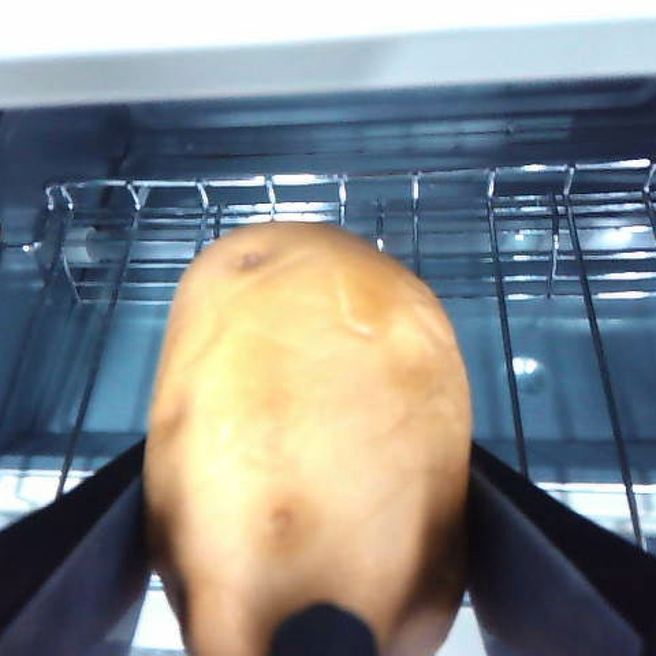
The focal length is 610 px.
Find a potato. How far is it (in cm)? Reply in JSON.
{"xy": [312, 438], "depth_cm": 8.5}
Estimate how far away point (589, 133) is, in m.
0.272
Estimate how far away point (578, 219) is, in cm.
24.6
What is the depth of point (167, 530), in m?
0.090
